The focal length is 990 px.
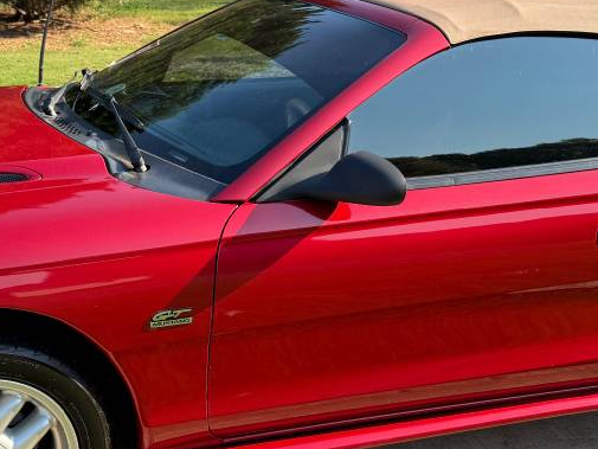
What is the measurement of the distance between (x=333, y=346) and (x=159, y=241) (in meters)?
0.59

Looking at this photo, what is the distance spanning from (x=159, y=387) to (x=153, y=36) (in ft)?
39.1

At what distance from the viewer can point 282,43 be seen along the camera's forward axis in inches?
127

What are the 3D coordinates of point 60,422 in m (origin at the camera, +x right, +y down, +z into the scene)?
(-0.62, 0.51, 2.55)

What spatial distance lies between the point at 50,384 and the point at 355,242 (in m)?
0.89

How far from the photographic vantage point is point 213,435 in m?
2.74

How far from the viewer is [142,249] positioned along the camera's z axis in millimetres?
2491

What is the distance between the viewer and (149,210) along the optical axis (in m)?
2.57

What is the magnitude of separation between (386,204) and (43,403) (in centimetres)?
102

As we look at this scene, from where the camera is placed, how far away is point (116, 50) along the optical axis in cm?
1258

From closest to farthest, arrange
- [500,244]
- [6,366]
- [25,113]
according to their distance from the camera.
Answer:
[6,366], [500,244], [25,113]

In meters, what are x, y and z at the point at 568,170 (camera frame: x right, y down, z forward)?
(0.81, -0.16, 3.00)

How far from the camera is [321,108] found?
277 cm

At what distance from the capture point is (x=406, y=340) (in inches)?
112

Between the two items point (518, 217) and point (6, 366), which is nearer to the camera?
point (6, 366)

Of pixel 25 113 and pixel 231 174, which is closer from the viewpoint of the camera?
pixel 231 174

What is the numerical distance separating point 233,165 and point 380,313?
58 centimetres

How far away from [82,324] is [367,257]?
2.58ft

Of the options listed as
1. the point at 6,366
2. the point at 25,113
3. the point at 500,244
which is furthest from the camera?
the point at 25,113

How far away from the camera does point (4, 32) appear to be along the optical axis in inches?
553

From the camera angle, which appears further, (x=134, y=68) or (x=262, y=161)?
(x=134, y=68)

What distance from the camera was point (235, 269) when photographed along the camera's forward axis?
257 cm

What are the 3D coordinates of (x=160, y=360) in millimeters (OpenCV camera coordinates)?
(-362, 355, 2570)
